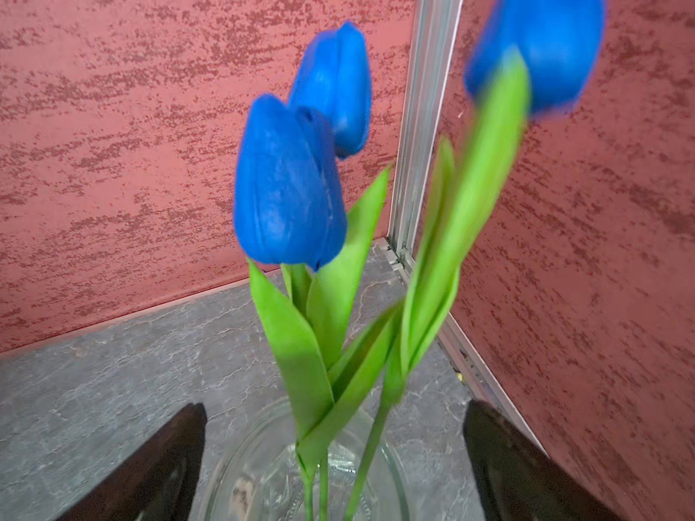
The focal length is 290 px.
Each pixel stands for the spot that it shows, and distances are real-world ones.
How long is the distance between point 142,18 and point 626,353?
0.447 meters

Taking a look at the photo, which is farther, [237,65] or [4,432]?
[4,432]

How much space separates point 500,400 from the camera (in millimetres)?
377

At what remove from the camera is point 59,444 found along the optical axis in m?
0.294

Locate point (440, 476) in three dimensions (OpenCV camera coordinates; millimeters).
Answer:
(86, 189, 285)

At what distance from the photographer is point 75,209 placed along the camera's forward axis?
0.972 ft

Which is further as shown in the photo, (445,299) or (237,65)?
(237,65)

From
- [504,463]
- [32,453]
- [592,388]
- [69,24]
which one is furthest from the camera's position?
[32,453]

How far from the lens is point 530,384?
13.21 inches

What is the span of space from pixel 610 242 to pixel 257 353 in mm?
351

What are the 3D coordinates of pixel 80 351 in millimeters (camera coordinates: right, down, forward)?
(-343, 108, 357)

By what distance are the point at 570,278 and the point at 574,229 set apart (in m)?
0.041

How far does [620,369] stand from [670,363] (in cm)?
3.5

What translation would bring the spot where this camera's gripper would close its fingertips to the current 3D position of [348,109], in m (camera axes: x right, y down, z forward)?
(0.005, -0.098, 0.005)

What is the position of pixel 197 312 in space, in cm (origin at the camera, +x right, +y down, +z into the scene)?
(-20.8, 6.6, 39.3)

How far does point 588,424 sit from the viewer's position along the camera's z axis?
282mm

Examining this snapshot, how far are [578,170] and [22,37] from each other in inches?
16.83

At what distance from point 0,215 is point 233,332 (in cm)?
25.8

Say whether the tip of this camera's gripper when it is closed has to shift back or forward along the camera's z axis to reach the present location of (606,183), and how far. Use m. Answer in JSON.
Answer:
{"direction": "forward", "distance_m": 0.117}

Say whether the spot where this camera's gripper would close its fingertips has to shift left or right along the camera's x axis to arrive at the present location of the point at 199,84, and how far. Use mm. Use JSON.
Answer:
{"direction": "left", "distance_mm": 136}

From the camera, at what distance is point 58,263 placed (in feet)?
1.073

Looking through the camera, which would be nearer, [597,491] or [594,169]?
[594,169]

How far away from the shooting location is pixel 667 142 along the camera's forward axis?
0.178 m

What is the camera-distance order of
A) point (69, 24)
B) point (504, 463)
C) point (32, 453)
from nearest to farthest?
point (504, 463)
point (69, 24)
point (32, 453)

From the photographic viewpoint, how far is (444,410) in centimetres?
32.0

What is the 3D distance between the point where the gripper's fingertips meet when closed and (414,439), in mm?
249

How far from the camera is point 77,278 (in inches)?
13.75
